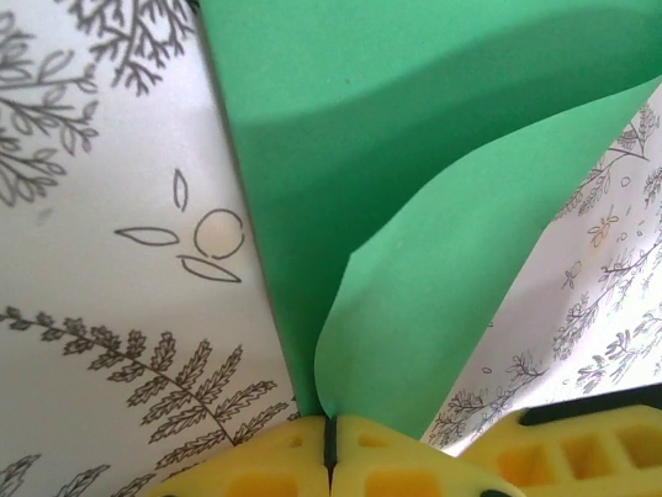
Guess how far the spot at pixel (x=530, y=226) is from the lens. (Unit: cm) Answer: 11.0
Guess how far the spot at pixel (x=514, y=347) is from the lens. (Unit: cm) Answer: 13.6
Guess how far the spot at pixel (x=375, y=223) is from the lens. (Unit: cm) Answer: 8.2
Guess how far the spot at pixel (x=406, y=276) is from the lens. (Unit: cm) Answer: 9.1
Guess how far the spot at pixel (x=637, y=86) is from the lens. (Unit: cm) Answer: 11.7
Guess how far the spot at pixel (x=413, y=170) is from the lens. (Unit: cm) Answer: 8.4
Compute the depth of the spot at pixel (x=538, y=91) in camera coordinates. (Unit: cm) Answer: 10.0
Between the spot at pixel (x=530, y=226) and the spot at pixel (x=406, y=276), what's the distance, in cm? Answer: 3.8
